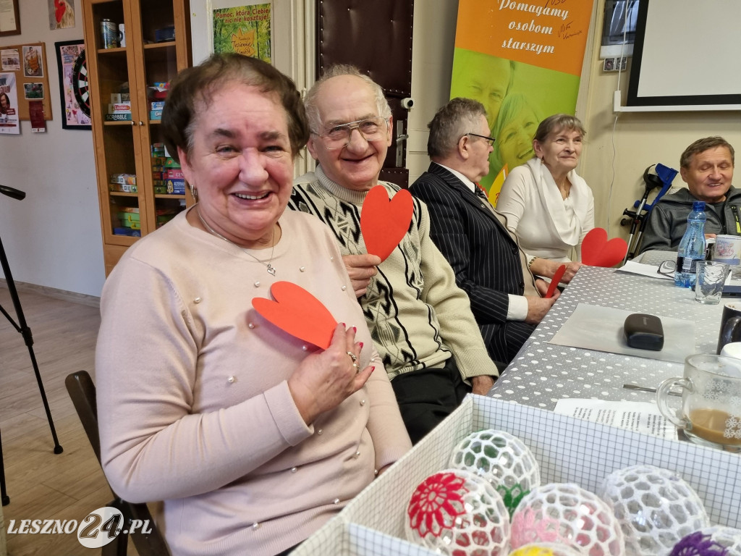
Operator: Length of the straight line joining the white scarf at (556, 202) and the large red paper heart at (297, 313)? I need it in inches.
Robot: They're about 65.1 inches apart.
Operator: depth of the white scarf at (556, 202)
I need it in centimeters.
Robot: I'd estimate 254.2 centimeters.
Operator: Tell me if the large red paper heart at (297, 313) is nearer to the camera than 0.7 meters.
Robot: nope
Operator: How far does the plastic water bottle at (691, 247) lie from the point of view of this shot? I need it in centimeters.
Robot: Roughly 183.9 centimeters from the viewpoint.
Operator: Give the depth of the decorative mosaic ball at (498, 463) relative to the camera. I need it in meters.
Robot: Roughly 0.825 meters.
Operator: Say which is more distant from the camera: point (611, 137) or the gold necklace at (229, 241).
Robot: Point (611, 137), by depth.
